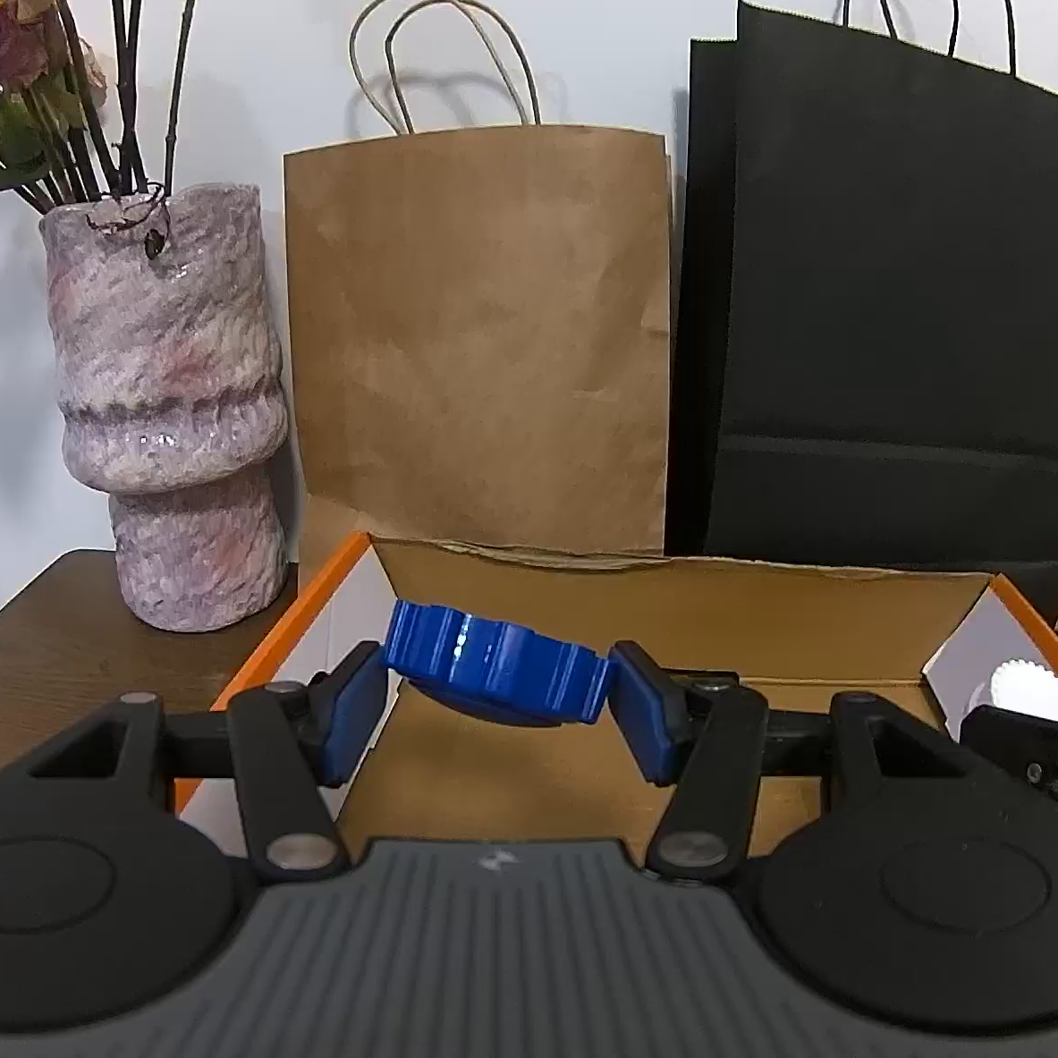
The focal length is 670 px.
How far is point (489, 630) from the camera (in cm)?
13.0
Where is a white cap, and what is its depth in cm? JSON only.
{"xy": [1036, 694], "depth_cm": 14.5}
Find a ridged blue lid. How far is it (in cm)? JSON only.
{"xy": [494, 664], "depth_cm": 12.7}
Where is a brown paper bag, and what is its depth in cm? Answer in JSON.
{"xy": [483, 333], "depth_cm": 32.8}
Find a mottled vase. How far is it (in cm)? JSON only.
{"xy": [169, 407], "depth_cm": 29.6}
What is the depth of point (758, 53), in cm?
22.9
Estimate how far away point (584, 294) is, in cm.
31.7
